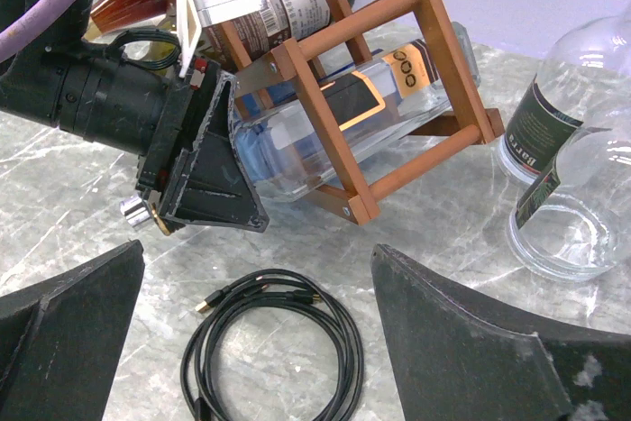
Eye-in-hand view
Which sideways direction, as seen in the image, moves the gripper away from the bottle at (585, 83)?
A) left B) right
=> A)
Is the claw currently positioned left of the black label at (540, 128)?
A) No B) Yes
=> B)
